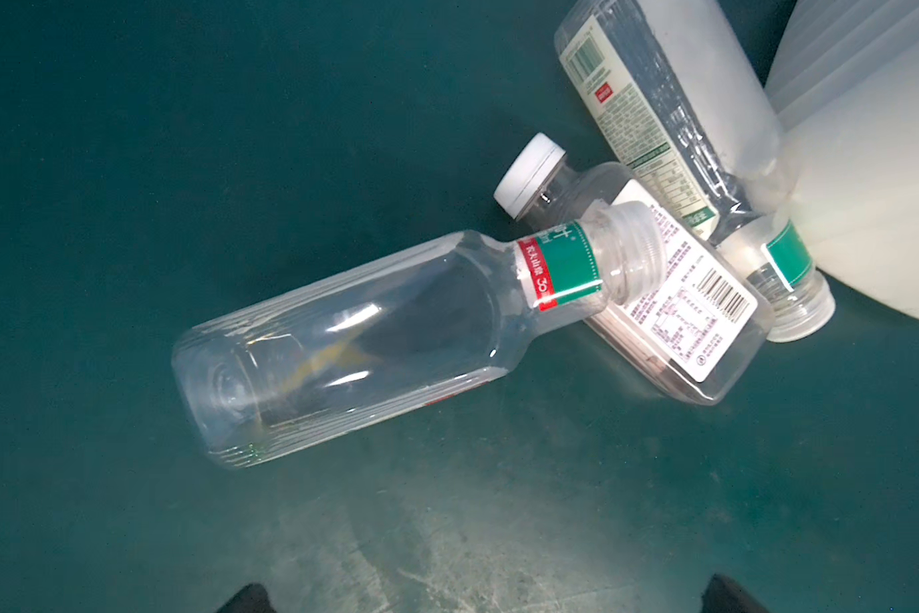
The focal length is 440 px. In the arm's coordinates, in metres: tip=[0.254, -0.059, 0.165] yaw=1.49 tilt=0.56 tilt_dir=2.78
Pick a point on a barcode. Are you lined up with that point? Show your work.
Barcode: pixel (716, 287)
Going straight down, the gripper lands at: (428, 461)
Error right in the image ≈ 0.145 m
Error up in the image ≈ 0.086 m
Image right, in the arm's axes = (cos(yaw), sin(yaw)) = (cos(1.49), sin(1.49)) = (0.081, 0.997)
Image up, in the arm's axes = (-sin(yaw), cos(yaw)) = (-0.997, 0.081)
Move = error right × image right + error up × image up = 0.145 × (0.081, 0.997) + 0.086 × (-0.997, 0.081) = (-0.074, 0.152) m
New position = tip + move = (0.254, -0.059) + (-0.074, 0.152) = (0.180, 0.093) m
Length of the move = √((-0.074)² + 0.152²) = 0.169 m
Lined up (within 0.02 m)? 0.169 ≥ 0.02, so no
